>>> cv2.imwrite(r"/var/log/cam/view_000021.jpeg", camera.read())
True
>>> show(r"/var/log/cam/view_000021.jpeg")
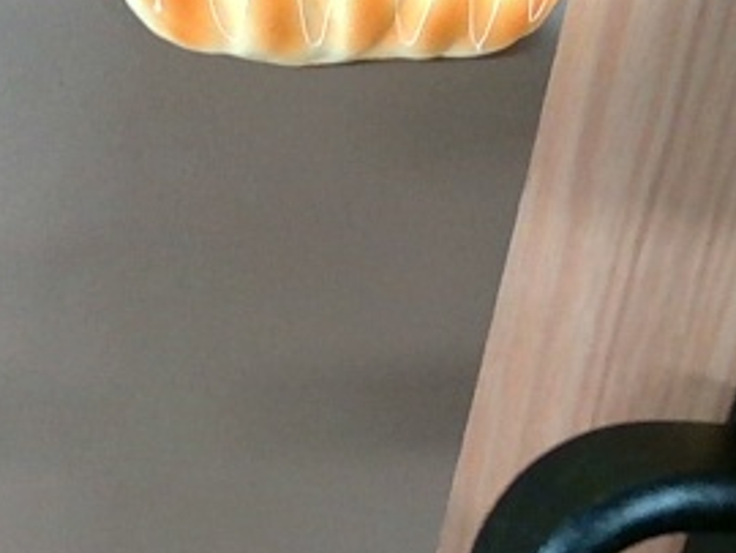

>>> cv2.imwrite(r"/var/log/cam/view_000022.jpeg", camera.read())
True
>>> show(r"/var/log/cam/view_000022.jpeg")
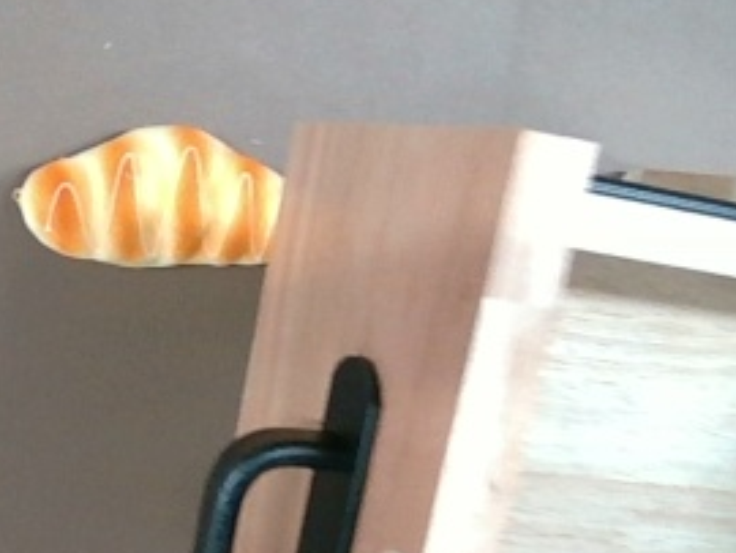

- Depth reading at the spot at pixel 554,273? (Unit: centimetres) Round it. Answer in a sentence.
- From the look of it, the spot at pixel 554,273 is 22 cm from the camera.
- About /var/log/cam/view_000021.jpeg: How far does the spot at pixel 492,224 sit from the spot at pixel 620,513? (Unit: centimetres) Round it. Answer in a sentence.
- The straight-line distance between the spot at pixel 620,513 and the spot at pixel 492,224 is 27 cm.
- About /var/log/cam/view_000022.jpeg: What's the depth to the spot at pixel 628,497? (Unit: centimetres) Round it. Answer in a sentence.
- The z-distance from the camera to the spot at pixel 628,497 is 36 cm.
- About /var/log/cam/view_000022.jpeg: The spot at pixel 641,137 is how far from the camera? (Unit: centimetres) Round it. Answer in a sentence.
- In camera coordinates, the spot at pixel 641,137 has a depth of 59 cm.
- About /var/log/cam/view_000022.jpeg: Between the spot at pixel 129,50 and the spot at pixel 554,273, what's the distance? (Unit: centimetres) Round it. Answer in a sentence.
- The segment joining the spot at pixel 129,50 and the spot at pixel 554,273 has a length of 32 cm.
